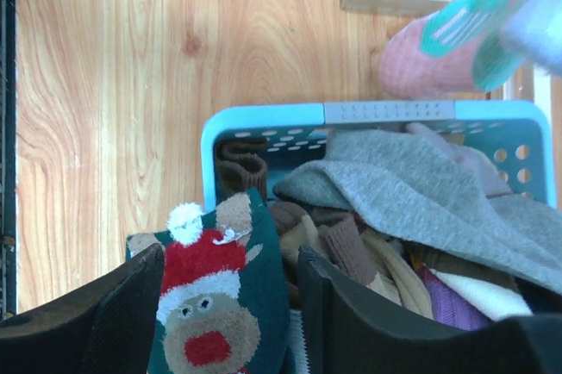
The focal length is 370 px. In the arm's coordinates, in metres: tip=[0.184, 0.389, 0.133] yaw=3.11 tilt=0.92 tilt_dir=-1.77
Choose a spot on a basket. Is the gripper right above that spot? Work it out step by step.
Basket: at (502, 127)
Spot straight below the gripper: (231, 253)
Gap right in the image ≈ 0.180 m
Gap up in the image ≈ 0.071 m
Image right, in the arm's axes = (cos(yaw), sin(yaw)) = (cos(3.11), sin(3.11)) = (-1.000, 0.032)
Image up, in the arm's axes = (-sin(yaw), cos(yaw)) = (-0.032, -1.000)
Move = gap right × image right + gap up × image up = 0.180 × (-1.000, 0.032) + 0.071 × (-0.032, -1.000) = (-0.182, -0.065) m
New position = tip + move = (0.184, 0.389) + (-0.182, -0.065) = (0.002, 0.324) m
Distance to move = √((-0.182)² + (-0.065)²) = 0.193 m
Lined up (within 0.02 m)? 0.193 ≥ 0.02, so no
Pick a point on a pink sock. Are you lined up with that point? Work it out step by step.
Pink sock: at (418, 77)
Spot straight below the gripper: (231, 253)
Gap right in the image ≈ 0.103 m
Gap up in the image ≈ 0.088 m
Image right, in the arm's axes = (cos(yaw), sin(yaw)) = (cos(3.11), sin(3.11)) = (-1.000, 0.032)
Image up, in the arm's axes = (-sin(yaw), cos(yaw)) = (-0.032, -1.000)
Move = gap right × image right + gap up × image up = 0.103 × (-1.000, 0.032) + 0.088 × (-0.032, -1.000) = (-0.106, -0.085) m
New position = tip + move = (0.184, 0.389) + (-0.106, -0.085) = (0.078, 0.304) m
Distance to move = √((-0.106)² + (-0.085)²) = 0.136 m
Lined up (within 0.02 m)? 0.136 ≥ 0.02, so no
